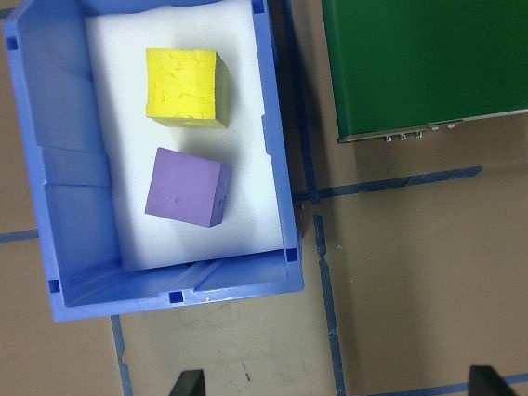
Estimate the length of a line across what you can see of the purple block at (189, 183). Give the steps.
Real size ≈ 5.8 cm
Endpoints: (181, 221), (195, 156)
Apparent size = √((195 − 181)² + (221 − 156)²) = 66 px
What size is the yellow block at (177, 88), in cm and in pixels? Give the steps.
Real size ≈ 7.1 cm
Endpoints: (149, 88), (228, 88)
Apparent size = 228 − 149 = 79 px
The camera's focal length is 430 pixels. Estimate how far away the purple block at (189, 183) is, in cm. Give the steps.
Depth = focal length × real size ÷ apparent size = 430 × 5.8 ÷ 66 = 37.8 cm
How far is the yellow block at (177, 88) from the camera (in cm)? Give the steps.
Depth = focal length × real size ÷ apparent size = 430 × 7.1 ÷ 79 = 38.6 cm
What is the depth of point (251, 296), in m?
0.329
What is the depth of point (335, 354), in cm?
47.5
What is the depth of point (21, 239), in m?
0.473
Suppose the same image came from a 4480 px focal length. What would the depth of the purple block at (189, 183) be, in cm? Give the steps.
Depth = focal length × real size ÷ apparent size = 4480 × 5.8 ÷ 66 = 393.7 cm
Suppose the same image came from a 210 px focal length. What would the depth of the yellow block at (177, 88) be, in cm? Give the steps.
Depth = focal length × real size ÷ apparent size = 210 × 7.1 ÷ 79 = 18.9 cm
